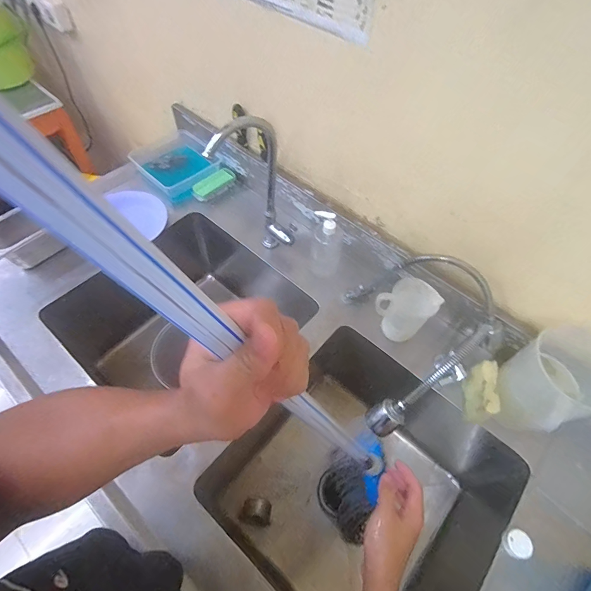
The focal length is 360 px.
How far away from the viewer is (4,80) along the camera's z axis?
4.304 feet

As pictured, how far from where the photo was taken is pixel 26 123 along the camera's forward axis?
1.353 m

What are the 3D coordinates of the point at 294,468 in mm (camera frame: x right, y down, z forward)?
(-2, 444, 915)

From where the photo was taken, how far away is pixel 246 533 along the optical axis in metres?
0.874

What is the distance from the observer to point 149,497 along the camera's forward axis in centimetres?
60.9

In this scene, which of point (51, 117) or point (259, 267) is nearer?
point (259, 267)

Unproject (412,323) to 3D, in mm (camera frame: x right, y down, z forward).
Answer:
(249, 59, 761)

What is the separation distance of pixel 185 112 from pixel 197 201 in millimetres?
274

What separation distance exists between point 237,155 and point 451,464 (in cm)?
100.1

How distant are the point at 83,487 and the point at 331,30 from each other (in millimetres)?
730

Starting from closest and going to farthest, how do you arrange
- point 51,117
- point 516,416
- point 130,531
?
point 130,531, point 516,416, point 51,117

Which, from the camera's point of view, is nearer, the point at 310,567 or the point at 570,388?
the point at 570,388

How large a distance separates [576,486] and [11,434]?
87.0 centimetres

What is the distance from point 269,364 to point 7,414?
0.863 feet

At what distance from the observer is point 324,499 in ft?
3.000

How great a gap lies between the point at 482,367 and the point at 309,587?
2.225 ft

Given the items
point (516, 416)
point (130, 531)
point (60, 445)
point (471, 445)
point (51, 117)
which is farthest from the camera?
point (51, 117)

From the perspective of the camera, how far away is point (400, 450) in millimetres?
1078

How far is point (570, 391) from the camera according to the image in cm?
63.7

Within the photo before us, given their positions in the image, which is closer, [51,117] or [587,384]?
[587,384]

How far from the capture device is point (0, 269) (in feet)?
2.798

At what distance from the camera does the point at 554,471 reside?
2.197ft

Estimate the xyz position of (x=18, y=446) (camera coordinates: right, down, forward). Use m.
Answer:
(-0.224, 0.122, 0.288)
